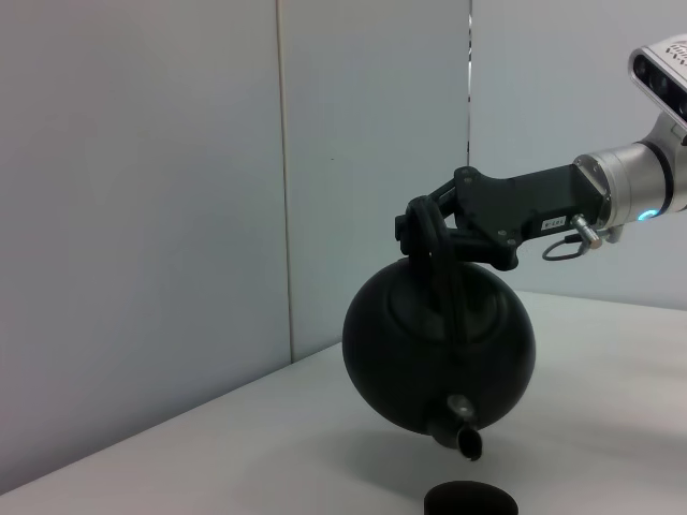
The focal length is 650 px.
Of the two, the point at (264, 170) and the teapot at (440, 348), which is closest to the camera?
teapot at (440, 348)

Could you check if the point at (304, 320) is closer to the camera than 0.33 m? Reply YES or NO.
NO

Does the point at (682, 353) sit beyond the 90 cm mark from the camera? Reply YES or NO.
NO

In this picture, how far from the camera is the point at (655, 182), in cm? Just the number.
44.3

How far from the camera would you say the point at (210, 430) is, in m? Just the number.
0.534

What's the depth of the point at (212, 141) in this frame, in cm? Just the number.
57.3

